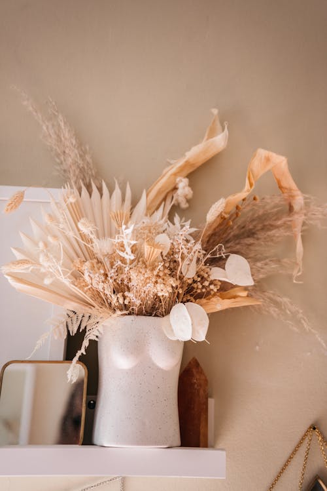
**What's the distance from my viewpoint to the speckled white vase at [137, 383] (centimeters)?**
104.0 centimeters

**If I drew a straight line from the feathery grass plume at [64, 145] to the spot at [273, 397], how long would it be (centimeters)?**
49.0 centimeters

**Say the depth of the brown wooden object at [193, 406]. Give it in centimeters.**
113.0 centimeters

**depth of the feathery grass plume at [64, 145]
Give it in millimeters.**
1230 millimeters

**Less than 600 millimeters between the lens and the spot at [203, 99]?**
no

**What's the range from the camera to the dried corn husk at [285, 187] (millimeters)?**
1222 millimeters

